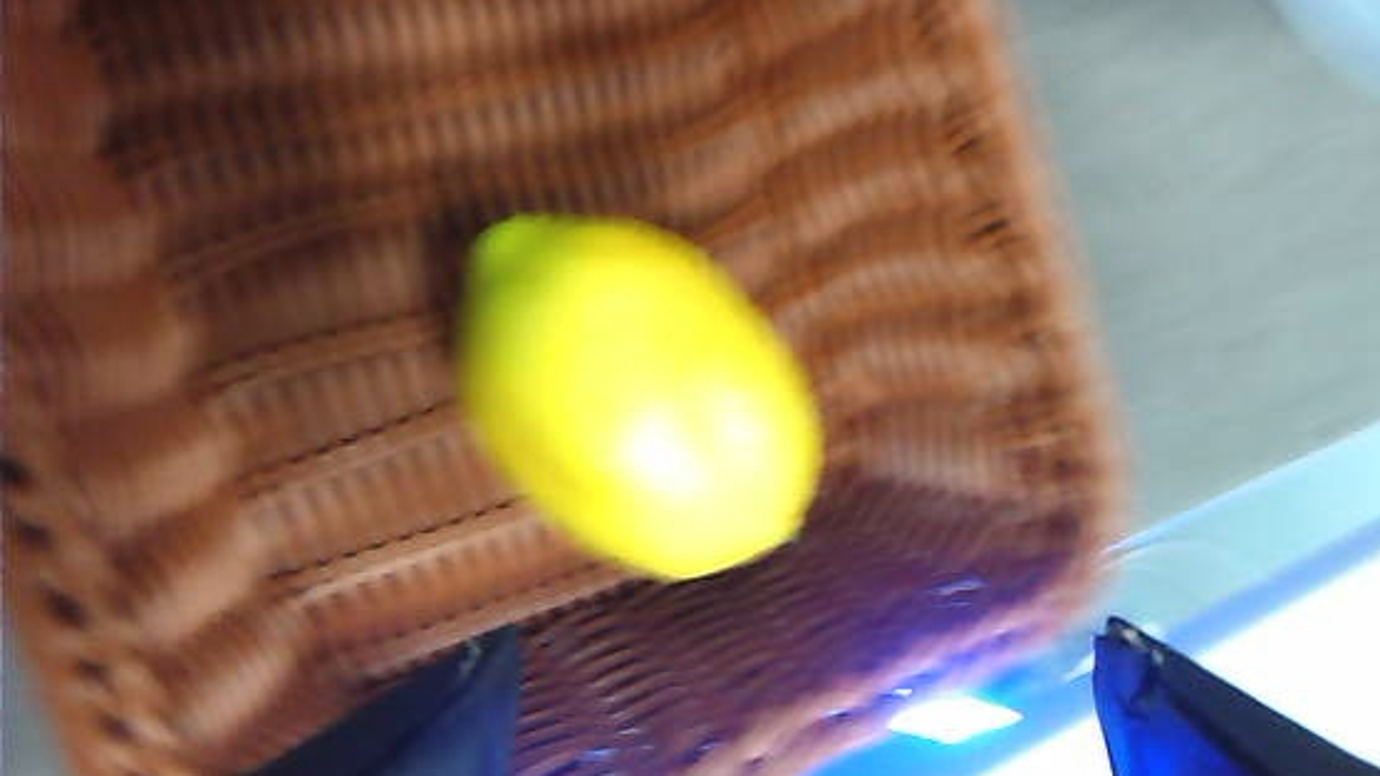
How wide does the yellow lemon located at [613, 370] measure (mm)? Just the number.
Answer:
57
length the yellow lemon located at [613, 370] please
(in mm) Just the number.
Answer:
82
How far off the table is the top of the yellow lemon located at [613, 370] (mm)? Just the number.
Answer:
62
